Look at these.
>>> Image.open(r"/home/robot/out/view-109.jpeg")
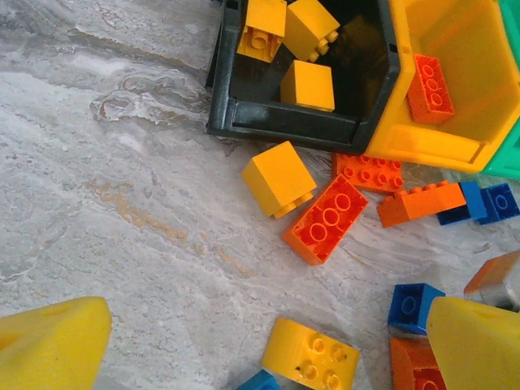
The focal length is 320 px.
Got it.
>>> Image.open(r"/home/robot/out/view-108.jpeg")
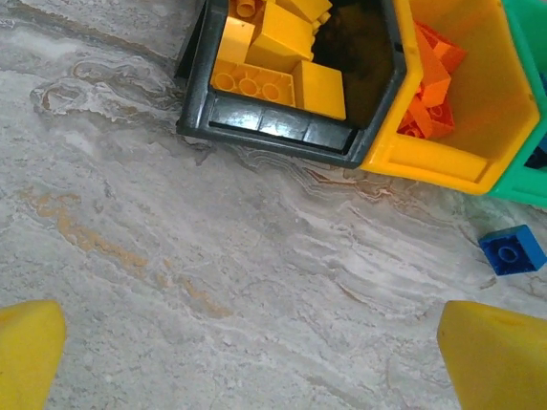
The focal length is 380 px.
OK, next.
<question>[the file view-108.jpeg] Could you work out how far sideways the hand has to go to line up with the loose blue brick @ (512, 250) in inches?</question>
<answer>8.0 inches to the right.</answer>
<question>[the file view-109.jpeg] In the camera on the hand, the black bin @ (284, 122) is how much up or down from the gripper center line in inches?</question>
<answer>0.9 inches up.</answer>
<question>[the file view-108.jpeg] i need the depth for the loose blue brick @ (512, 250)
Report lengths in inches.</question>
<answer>11.4 inches.</answer>
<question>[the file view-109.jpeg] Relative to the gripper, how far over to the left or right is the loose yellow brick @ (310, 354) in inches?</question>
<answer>1.1 inches to the right.</answer>
